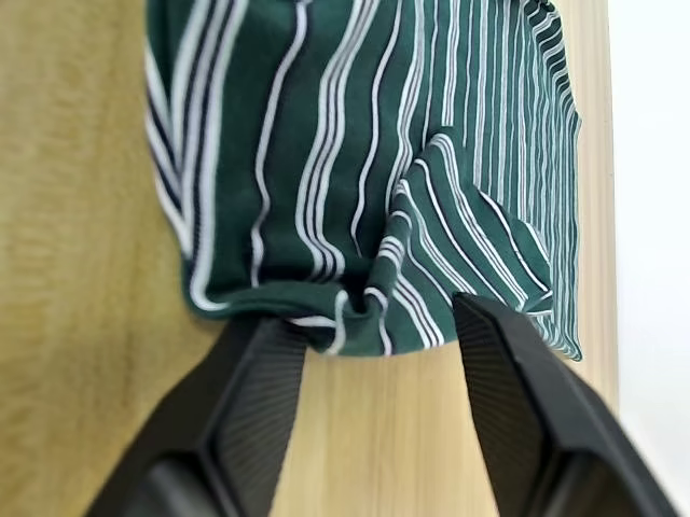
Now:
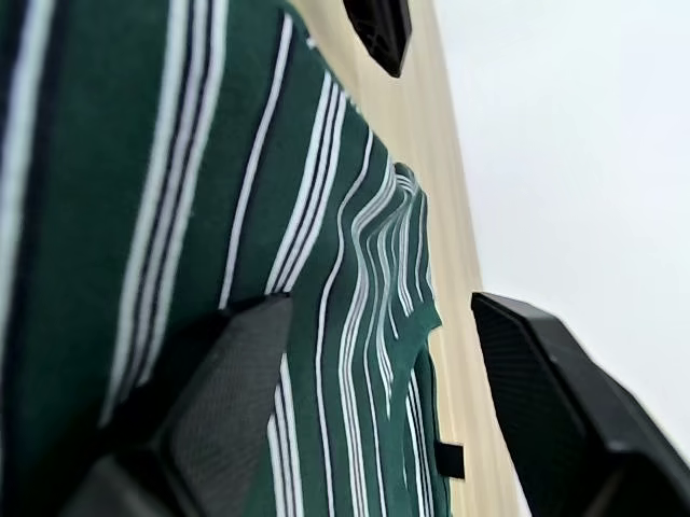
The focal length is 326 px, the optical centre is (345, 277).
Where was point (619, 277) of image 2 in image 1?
out of view
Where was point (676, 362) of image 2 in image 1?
out of view
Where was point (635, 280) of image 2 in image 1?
out of view
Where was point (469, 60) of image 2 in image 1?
out of view
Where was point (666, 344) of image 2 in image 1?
out of view
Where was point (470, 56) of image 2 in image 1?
out of view
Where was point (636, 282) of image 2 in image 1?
out of view
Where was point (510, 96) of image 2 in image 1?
out of view
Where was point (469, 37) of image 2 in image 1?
out of view
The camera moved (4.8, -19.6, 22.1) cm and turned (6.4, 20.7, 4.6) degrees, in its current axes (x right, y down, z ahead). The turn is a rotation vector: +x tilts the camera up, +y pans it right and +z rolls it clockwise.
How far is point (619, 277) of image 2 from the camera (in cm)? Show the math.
Same point in image 1: out of view, so can't triangulate
Estimated depth ≈ 45.8 cm
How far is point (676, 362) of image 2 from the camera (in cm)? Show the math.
Same point in image 1: out of view, so can't triangulate
Estimated depth ≈ 42.4 cm
